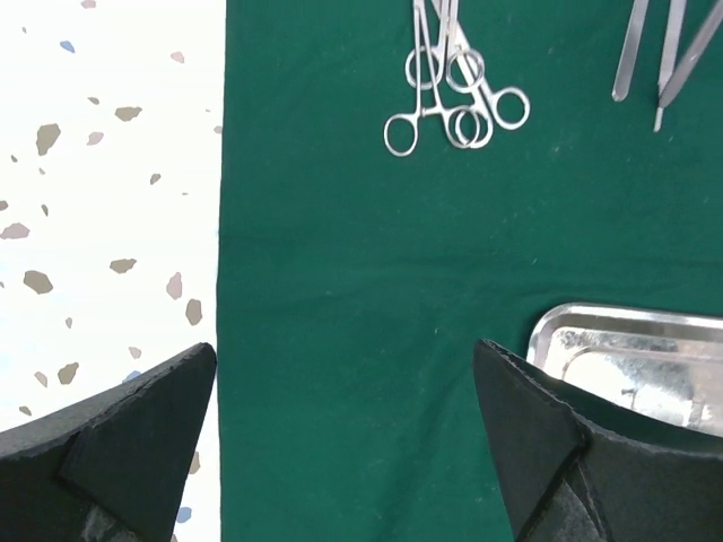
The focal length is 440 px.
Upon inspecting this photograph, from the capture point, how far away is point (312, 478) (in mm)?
341

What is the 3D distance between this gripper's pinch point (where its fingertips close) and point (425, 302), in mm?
187

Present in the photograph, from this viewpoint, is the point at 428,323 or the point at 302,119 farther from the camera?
the point at 428,323

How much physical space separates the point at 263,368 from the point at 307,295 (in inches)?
2.56

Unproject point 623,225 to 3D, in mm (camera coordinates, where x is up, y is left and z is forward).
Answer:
(37, -193, 331)

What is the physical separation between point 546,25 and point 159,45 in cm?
27.0

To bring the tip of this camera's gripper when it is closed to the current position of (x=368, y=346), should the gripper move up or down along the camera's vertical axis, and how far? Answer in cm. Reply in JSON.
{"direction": "down", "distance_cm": 2.9}

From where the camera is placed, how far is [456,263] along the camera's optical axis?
32.6 centimetres

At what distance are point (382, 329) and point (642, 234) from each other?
0.692 ft

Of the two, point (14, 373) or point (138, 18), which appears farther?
point (14, 373)

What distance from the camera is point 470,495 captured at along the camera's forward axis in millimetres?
349

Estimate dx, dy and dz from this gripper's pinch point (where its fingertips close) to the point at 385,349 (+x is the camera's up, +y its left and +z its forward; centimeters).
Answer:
(-3.2, -2.1, 18.3)

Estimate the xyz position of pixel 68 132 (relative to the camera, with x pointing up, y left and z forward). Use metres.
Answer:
(0.098, 0.208, 0.302)

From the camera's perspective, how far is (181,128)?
0.30 metres

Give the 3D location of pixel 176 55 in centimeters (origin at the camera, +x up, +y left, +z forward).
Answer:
(15.0, 13.2, 29.9)

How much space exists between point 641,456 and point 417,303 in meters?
0.27

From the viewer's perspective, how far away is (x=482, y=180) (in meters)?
0.32

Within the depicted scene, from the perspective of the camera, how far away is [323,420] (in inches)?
13.21

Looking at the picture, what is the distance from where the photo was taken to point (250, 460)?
33.8cm

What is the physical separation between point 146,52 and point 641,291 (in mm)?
401

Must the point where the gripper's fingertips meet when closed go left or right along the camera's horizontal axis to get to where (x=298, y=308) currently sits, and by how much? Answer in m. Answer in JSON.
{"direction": "left", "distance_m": 0.043}

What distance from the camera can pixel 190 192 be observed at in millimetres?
311

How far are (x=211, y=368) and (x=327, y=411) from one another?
20.4 centimetres

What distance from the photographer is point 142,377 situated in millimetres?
107

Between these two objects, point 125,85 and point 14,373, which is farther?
point 14,373
